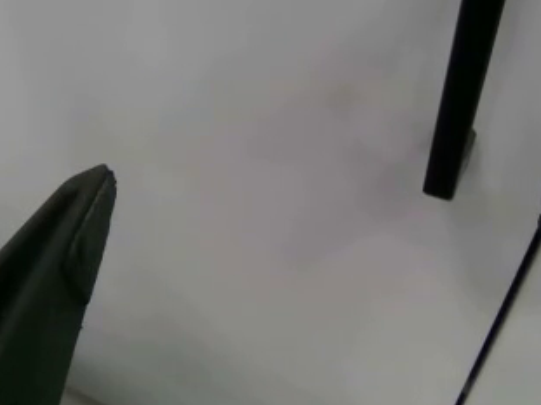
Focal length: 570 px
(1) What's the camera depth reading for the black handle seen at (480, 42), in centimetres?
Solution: Approximately 17.1 centimetres.
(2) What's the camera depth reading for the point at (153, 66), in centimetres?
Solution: Approximately 25.7 centimetres.
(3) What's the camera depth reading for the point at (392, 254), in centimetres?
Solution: Approximately 27.1 centimetres.
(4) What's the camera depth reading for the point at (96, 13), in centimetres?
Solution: Approximately 25.0 centimetres.
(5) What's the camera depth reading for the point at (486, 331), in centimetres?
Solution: Approximately 27.9 centimetres.
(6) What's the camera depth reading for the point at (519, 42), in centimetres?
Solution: Approximately 18.1 centimetres.
